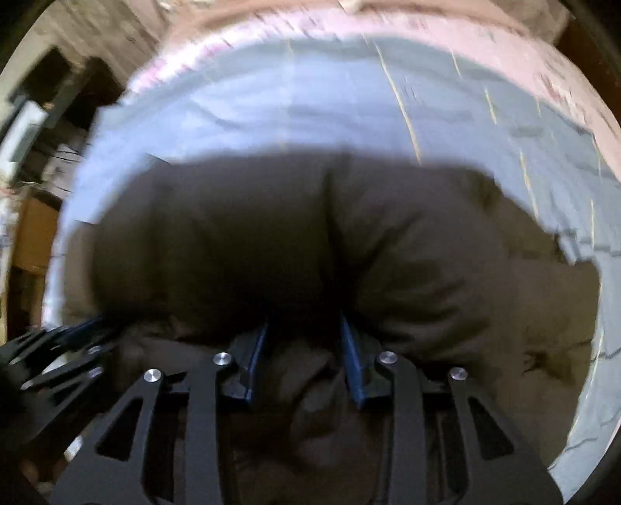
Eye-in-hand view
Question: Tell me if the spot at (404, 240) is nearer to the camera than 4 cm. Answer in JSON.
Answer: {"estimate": false}

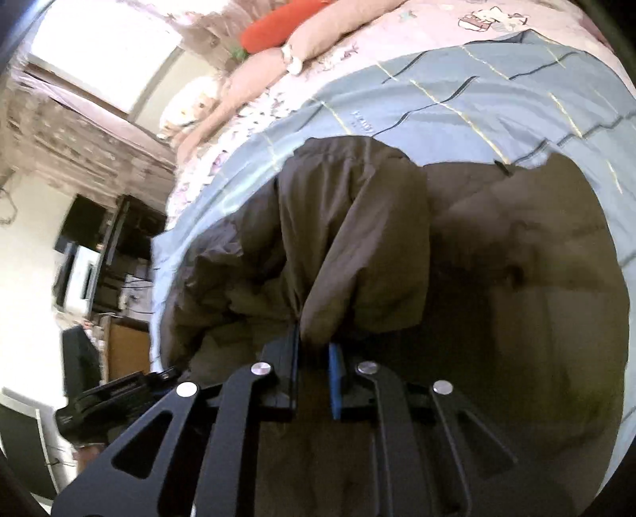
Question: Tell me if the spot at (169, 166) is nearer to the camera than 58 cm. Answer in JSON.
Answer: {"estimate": false}

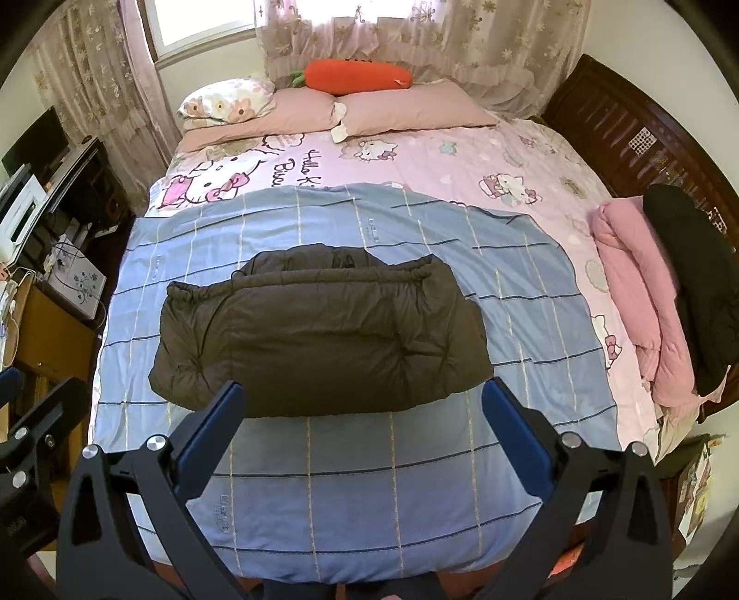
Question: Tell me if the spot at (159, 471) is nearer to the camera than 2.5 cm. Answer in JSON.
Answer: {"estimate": false}

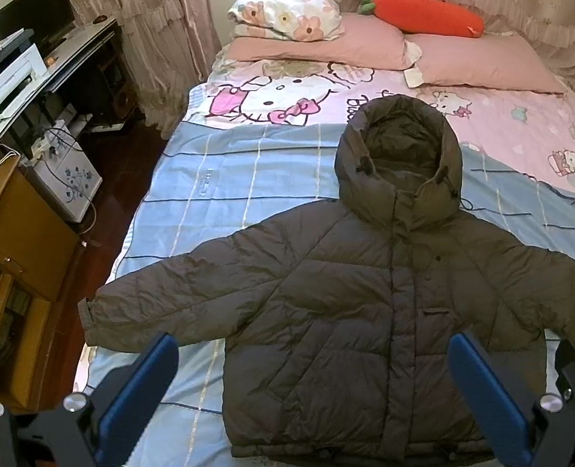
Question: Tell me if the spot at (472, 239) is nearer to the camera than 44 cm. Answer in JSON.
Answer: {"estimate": false}

